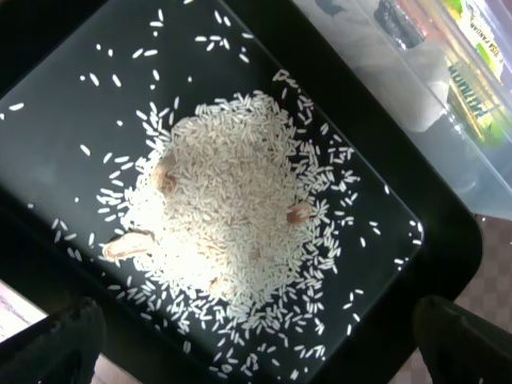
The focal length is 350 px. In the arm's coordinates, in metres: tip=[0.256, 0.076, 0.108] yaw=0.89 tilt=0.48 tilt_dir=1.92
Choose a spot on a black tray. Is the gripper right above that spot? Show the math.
Black tray: at (42, 140)
Where the gripper would land: (204, 240)
Gap right in the picture: about -0.087 m
Gap up in the picture: about 0.056 m
Picture right, in the arm's axes = (cos(yaw), sin(yaw)) = (cos(0.89), sin(0.89)) = (0.629, 0.777)
Picture up, in the arm's axes = (-sin(yaw), cos(yaw)) = (-0.777, 0.629)
Move = gap right * picture right + gap up * picture up = -0.087 * (0.629, 0.777) + 0.056 * (-0.777, 0.629) = (-0.098, -0.032) m
New position = tip + move = (0.256, 0.076) + (-0.098, -0.032) = (0.158, 0.044) m
Length of the move = sqrt((-0.098)^2 + (-0.032)^2) = 0.103 m
Lined up (within 0.02 m)? 0.103 >= 0.02, so no
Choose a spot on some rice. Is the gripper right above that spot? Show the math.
Rice: at (234, 203)
Where the gripper would land: (204, 240)
Gap right in the picture: about 0.017 m
Gap up in the picture: about 0.022 m
Picture right, in the arm's axes = (cos(yaw), sin(yaw)) = (cos(0.89), sin(0.89)) = (0.629, 0.777)
Picture up, in the arm's axes = (-sin(yaw), cos(yaw)) = (-0.777, 0.629)
Move = gap right * picture right + gap up * picture up = 0.017 * (0.629, 0.777) + 0.022 * (-0.777, 0.629) = (-0.006, 0.027) m
New position = tip + move = (0.256, 0.076) + (-0.006, 0.027) = (0.250, 0.103) m
Length of the move = sqrt((-0.006)^2 + 0.027^2) = 0.028 m
Lined up (within 0.02 m)? 0.028 >= 0.02, so no
